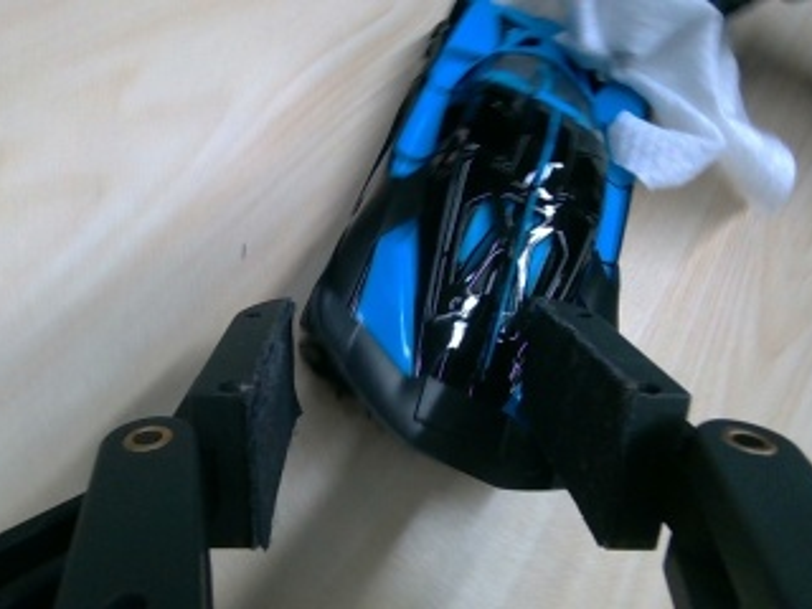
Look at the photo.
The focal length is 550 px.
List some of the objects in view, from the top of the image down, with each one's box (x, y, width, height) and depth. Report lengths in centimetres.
1. blue black toy car: [302, 0, 345, 490], 11.8 cm
2. white cloth: [515, 0, 282, 211], 14.4 cm

